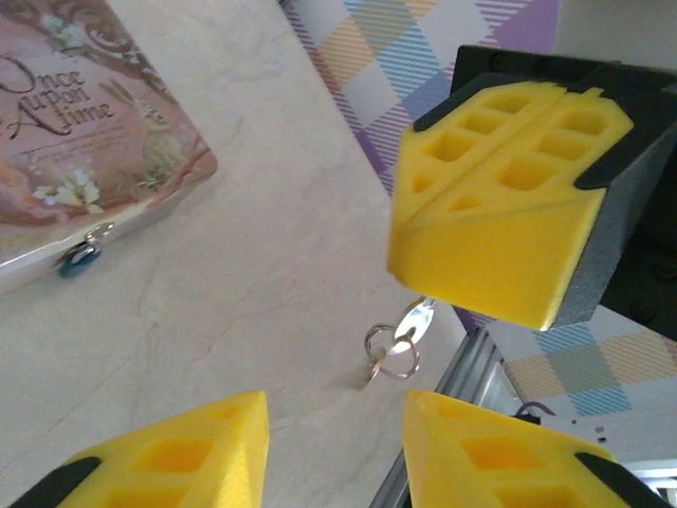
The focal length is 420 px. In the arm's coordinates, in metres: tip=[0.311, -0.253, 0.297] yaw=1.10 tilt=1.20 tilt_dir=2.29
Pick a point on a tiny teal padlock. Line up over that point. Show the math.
Tiny teal padlock: at (86, 253)
Spot straight below the gripper: (33, 491)
Gap right in the image ≈ -0.030 m, ignoring height (the point only appears right of the landing spot because of the viewpoint)
Gap up in the image ≈ 0.138 m
Image right, in the arm's axes = (cos(yaw), sin(yaw)) = (cos(1.10), sin(1.10)) = (0.454, 0.891)
Image up, in the arm's axes = (-sin(yaw), cos(yaw)) = (-0.891, 0.454)
Move = gap right · image right + gap up · image up = -0.030 · (0.454, 0.891) + 0.138 · (-0.891, 0.454) = (-0.137, 0.036) m
Goal = tip + move = (0.311, -0.253) + (-0.137, 0.036) = (0.174, -0.217) m
Distance to move = √((-0.137)² + 0.036²) = 0.142 m
Lined up to begin with (within 0.02 m)? 0.142 ≥ 0.02, so no
